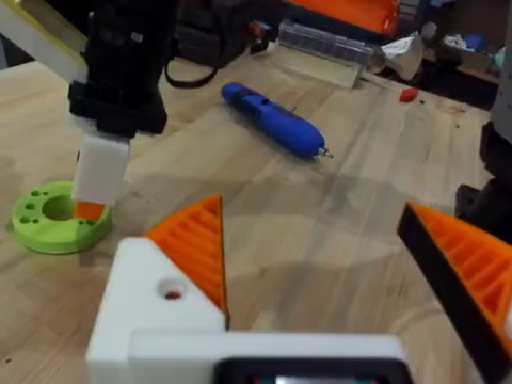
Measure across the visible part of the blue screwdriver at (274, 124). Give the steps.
True span ≈ 4.3 cm
Opposite edges: (269, 134), (285, 109)
Span in the image = √((285 − 269)² + (134 − 109)²) = 30 px
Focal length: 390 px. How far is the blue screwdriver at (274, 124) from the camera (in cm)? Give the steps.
Distance = focal length × true span / span in the image = 390 × 4.3 / 30 = 55.9 cm
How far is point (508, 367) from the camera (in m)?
0.126
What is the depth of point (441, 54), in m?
1.576
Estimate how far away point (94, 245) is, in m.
0.366
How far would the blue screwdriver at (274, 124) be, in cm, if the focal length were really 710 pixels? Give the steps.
Distance = focal length × true span / span in the image = 710 × 4.3 / 30 = 101.8 cm
